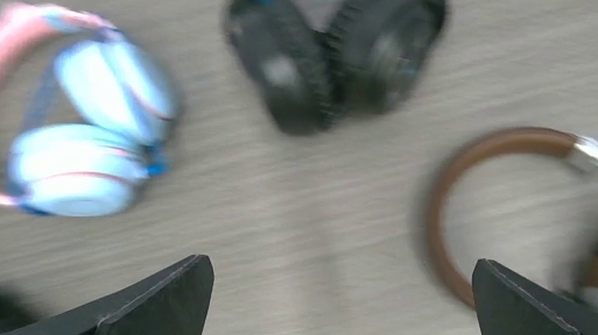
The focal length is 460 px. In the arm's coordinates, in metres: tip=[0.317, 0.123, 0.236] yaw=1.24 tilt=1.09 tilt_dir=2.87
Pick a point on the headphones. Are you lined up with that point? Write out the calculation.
Headphones: pixel (70, 169)
Spot straight below the gripper: (379, 297)
Gap right in the picture ≈ -0.214 m
Gap up in the picture ≈ 0.087 m
Picture right, in the arm's axes = (cos(yaw), sin(yaw)) = (cos(1.24), sin(1.24)) = (0.325, 0.946)
Picture up, in the arm's axes = (-sin(yaw), cos(yaw)) = (-0.946, 0.325)
Move = gap right * picture right + gap up * picture up = -0.214 * (0.325, 0.946) + 0.087 * (-0.946, 0.325) = (-0.152, -0.174) m
Goal = tip + move = (0.317, 0.123) + (-0.152, -0.174) = (0.165, -0.051) m
Length of the move = sqrt((-0.152)^2 + (-0.174)^2) = 0.231 m
Lined up (within 0.02 m)? 0.231 >= 0.02, so no
